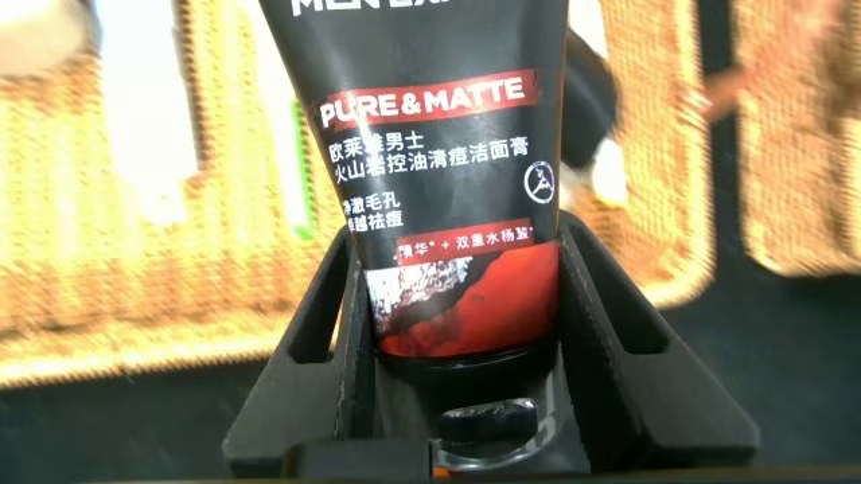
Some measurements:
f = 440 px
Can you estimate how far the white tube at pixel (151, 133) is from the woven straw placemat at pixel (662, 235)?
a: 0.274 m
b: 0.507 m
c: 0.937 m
a
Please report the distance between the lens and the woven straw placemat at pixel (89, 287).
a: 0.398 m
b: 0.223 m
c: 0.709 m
b
